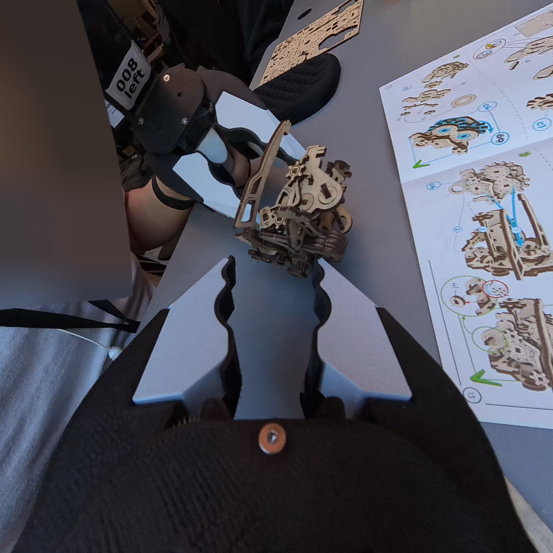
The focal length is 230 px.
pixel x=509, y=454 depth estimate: 9 cm
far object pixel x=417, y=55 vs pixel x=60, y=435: Pixel x=417, y=55
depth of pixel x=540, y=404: 9 cm
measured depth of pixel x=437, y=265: 14 cm
